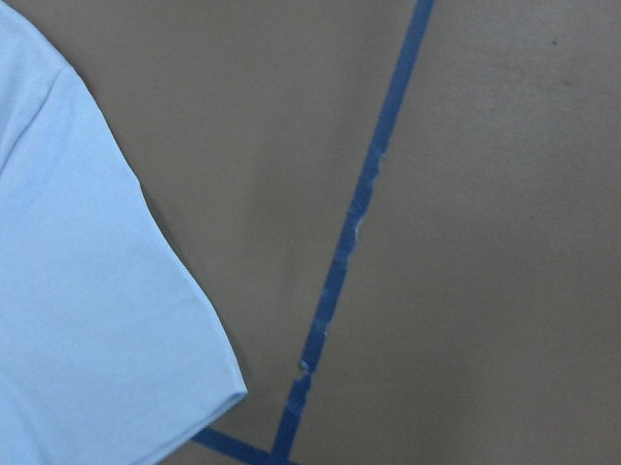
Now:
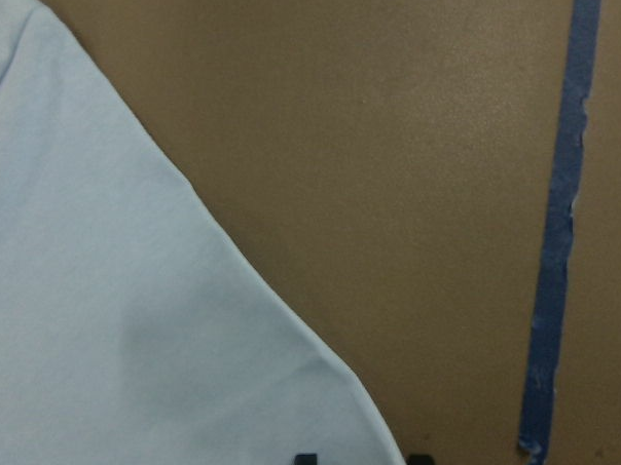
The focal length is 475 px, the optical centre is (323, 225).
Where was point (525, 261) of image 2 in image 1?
[324, 254]
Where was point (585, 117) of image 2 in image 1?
[378, 170]
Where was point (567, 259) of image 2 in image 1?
[349, 256]
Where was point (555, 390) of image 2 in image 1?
[326, 333]
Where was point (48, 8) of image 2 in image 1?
[71, 67]
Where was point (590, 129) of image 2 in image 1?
[380, 178]
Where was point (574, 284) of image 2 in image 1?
[350, 272]
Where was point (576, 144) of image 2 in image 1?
[369, 186]
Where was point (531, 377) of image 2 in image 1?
[313, 323]
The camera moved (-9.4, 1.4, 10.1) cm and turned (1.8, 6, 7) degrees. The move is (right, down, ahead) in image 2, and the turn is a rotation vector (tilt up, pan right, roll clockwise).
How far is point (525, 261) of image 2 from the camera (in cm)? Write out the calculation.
In image 1: (324, 254)
Lens distortion: small
Corrected for the turn = (324, 254) rotated by (-1.8, -6, -7) degrees = (279, 272)
Disparity in x = 279 - 525 = -246 px
Pixels from centre = 279 - 323 = -44 px
Depth = (focal length * move right - pixels from centre * move ahead) / disparity = (475 * (-9.4) - (-44) * 10.1) / (-246) = (-4465 - (-444.4)) / (-246) = -4020.6 / (-246) = 16.3 cm
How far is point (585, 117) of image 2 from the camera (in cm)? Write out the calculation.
In image 1: (378, 170)
Lens distortion: small
Corrected for the turn = (378, 170) rotated by (-1.8, -6, -7) degrees = (322, 182)
Disparity in x = 322 - 585 = -263 px
Pixels from centre = 322 - 323 = -1 px
Depth = (focal length * move right - pixels from centre * move ahead) / disparity = (475 * (-9.4) - (-1) * 10.1) / (-263) = (-4465 - (-10.1)) / (-263) = -4454.9 / (-263) = 16.9 cm
